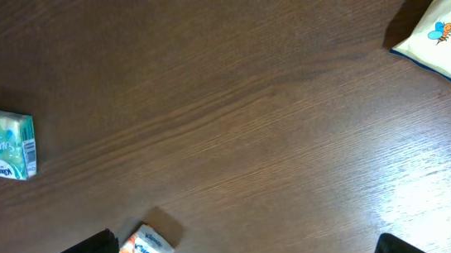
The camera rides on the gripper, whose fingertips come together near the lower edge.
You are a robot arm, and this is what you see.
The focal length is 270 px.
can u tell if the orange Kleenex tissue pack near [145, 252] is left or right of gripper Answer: It's left for the orange Kleenex tissue pack near [145, 252].
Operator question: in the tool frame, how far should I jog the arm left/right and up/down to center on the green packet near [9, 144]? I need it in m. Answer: In the gripper's frame, pointing the fingers straight at the green packet near [9, 144] calls for a shift of 0.265 m left and 0.049 m down.
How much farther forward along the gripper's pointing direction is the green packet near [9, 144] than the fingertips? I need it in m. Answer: The green packet near [9, 144]: 0.199 m.
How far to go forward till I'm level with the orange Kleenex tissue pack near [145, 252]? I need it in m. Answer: 0.177 m.
